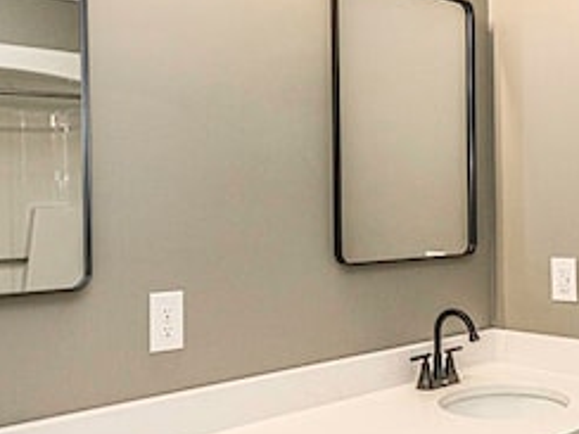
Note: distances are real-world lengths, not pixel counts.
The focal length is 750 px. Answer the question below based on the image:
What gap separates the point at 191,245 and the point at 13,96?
1.60 ft

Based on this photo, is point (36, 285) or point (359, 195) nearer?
point (36, 285)

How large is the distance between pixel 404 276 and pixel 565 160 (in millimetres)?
593

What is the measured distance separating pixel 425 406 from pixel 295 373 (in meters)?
0.34

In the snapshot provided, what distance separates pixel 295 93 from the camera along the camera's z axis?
1885mm

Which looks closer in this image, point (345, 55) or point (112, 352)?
point (112, 352)

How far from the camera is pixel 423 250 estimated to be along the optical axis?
7.13 ft

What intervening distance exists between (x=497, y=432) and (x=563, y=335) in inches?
27.0

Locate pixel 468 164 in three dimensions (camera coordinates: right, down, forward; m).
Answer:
(0.55, -0.16, 2.32)

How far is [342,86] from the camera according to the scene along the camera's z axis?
6.52 feet

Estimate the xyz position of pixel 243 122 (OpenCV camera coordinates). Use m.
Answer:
(-0.11, -0.22, 1.77)

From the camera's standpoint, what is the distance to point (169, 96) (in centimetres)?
164

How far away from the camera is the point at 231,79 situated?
175 centimetres

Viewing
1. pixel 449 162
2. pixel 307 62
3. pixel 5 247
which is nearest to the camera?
pixel 5 247

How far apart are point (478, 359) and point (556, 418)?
0.55 metres

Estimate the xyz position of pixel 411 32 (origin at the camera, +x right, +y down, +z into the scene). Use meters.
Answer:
(0.35, -0.53, 2.18)

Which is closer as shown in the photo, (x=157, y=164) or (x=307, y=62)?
(x=157, y=164)

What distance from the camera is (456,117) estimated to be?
2.30 meters

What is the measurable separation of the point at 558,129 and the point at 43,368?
5.23 ft

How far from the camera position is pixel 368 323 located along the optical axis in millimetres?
2034

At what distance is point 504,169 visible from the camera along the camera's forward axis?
2380mm

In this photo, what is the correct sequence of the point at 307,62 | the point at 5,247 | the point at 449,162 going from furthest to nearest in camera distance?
the point at 449,162 > the point at 307,62 > the point at 5,247

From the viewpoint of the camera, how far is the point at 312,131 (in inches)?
75.4
